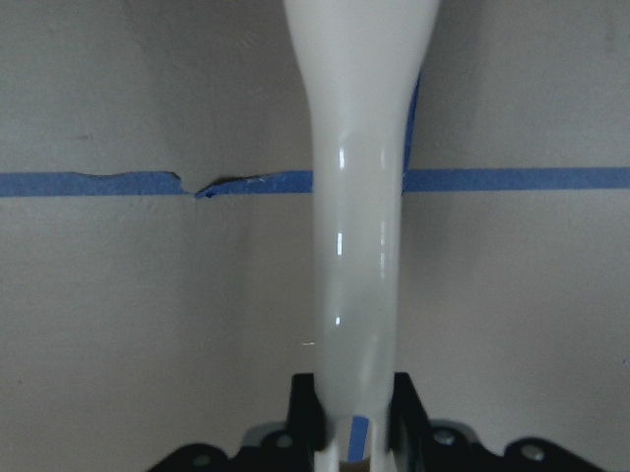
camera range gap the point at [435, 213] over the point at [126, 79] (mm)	39
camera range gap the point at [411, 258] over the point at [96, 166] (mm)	35
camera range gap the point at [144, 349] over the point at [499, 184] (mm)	32
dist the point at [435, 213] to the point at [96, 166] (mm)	134
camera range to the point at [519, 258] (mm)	209
